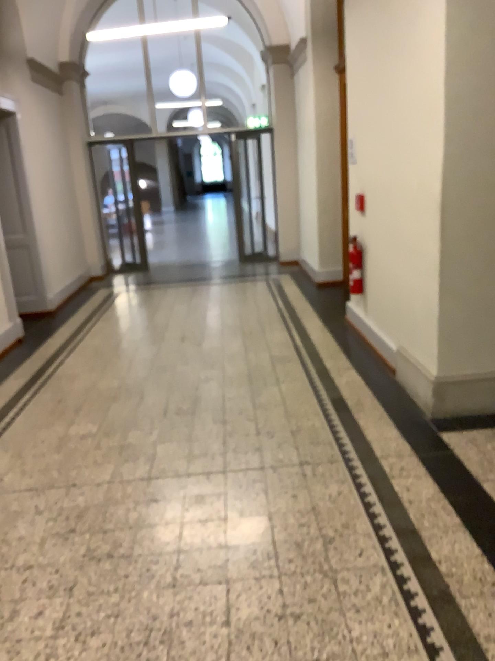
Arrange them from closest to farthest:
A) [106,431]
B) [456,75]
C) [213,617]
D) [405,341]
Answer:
1. [213,617]
2. [456,75]
3. [106,431]
4. [405,341]

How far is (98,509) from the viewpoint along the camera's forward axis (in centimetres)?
267

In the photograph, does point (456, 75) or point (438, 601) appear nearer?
point (438, 601)

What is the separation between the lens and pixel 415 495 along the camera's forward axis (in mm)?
2584

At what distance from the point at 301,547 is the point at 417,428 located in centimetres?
125

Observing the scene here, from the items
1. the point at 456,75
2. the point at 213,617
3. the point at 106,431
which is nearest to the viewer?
the point at 213,617

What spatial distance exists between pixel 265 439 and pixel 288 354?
159cm

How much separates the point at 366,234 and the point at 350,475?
95.7 inches

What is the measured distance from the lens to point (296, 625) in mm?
1897

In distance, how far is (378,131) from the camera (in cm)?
404

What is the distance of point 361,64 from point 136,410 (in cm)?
326

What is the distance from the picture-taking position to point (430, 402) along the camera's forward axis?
11.0 feet

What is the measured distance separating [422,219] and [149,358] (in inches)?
103

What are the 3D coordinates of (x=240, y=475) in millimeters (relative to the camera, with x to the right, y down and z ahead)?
(-34, 787, 2875)

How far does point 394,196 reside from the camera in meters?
3.79

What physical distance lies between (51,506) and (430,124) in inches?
111

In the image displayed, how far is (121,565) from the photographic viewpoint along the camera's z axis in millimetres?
2258

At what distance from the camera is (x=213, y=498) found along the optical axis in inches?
106

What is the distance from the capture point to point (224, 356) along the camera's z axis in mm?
4824

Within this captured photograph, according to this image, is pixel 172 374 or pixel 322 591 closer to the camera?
pixel 322 591

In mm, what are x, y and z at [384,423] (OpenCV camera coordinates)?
(827, 601, 3328)

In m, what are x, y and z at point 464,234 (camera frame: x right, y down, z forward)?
(1.23, -0.50, 3.12)
